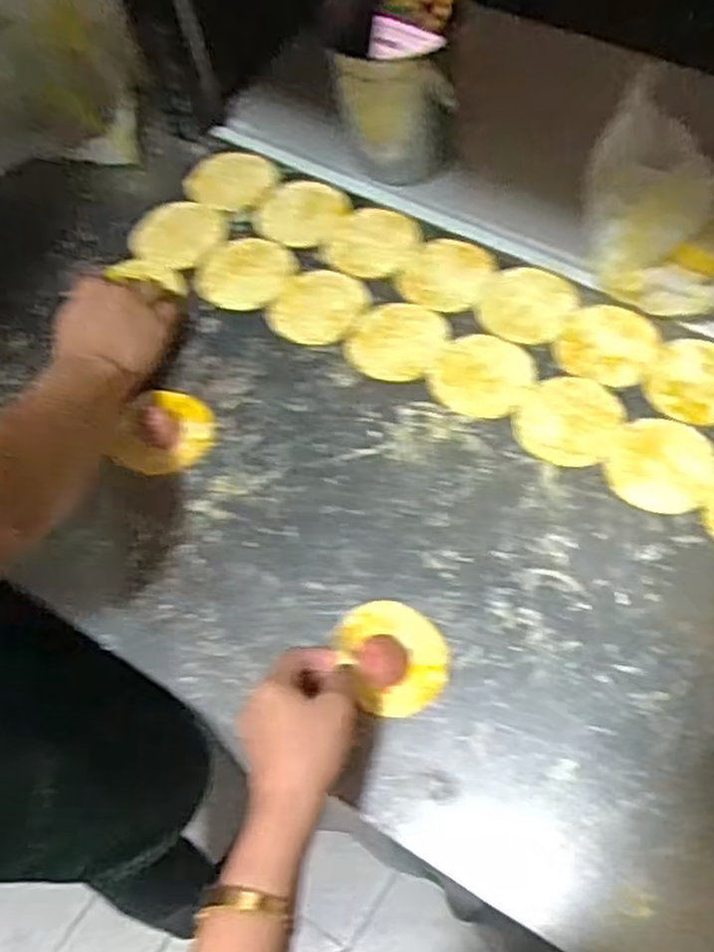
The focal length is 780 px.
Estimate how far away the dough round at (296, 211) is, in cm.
76.5
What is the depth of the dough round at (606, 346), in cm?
66.6
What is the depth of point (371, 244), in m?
0.737
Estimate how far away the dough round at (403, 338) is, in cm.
68.1
